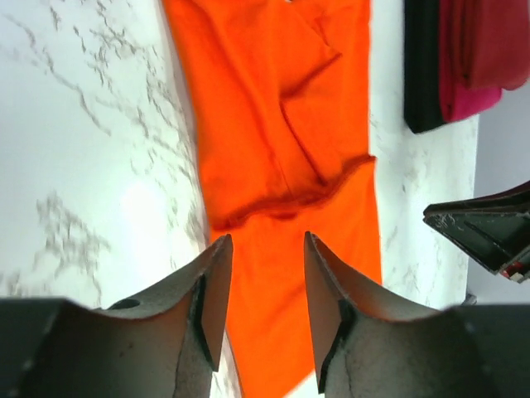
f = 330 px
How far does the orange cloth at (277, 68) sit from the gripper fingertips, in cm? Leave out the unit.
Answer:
16.0
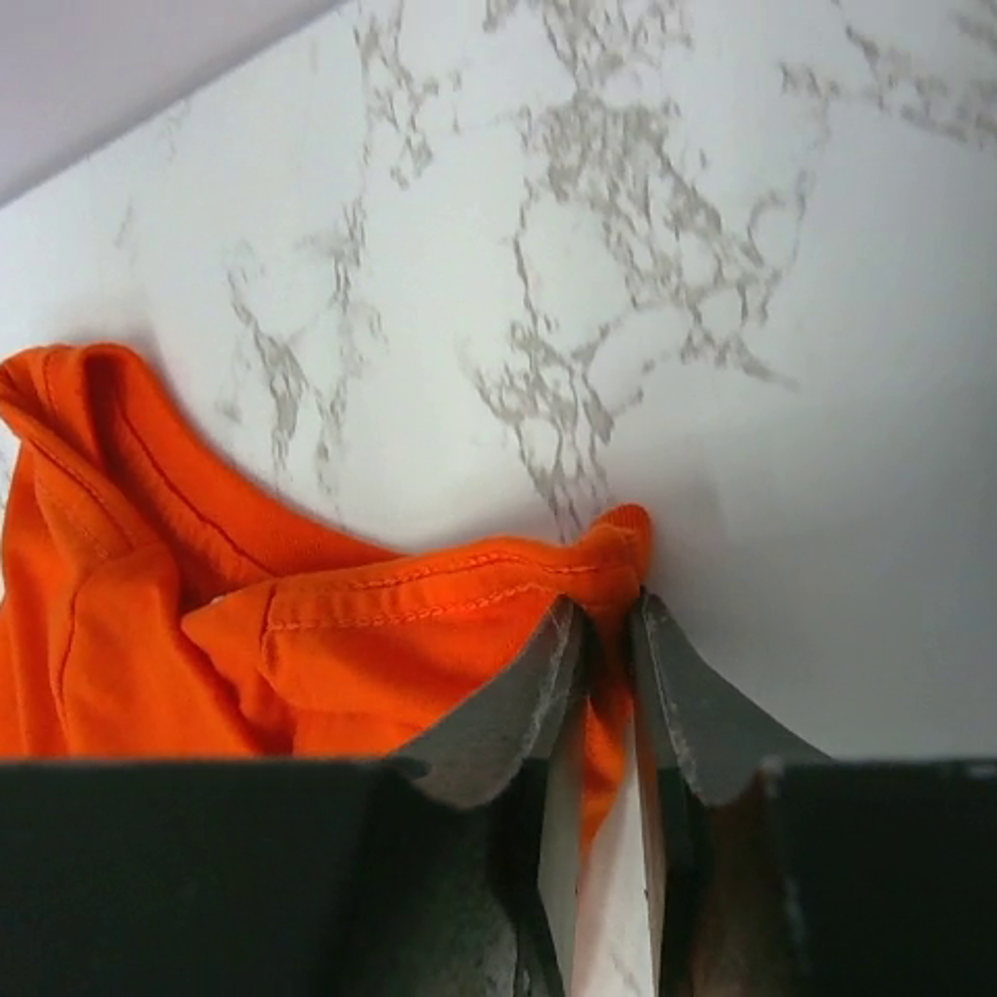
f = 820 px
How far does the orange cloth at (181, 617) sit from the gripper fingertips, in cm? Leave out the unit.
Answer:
11.6
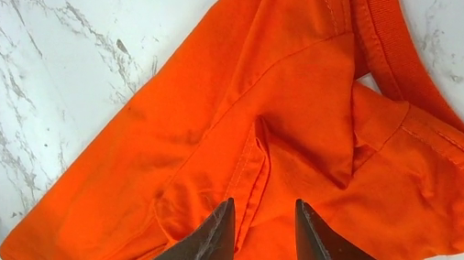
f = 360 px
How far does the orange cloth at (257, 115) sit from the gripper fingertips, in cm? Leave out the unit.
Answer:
10.2
